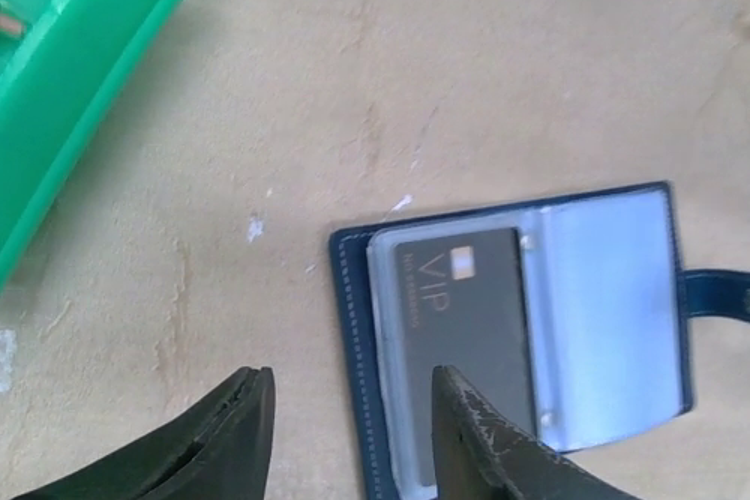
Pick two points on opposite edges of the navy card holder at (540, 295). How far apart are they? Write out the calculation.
Real span ~ 9.8 cm
Opposite edges: (542, 199), (580, 447)
Span in pixels = sqrt((580 - 542)**2 + (447 - 199)**2) = 251 px
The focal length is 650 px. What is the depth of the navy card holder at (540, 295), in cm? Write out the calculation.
Distance = focal length * real span / span in pixels = 650 * 9.8 / 251 = 25.4 cm
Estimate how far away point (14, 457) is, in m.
0.183
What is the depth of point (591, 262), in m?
0.253
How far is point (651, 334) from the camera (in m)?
0.265
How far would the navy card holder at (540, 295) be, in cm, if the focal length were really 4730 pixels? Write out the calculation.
Distance = focal length * real span / span in pixels = 4730 * 9.8 / 251 = 184.7 cm
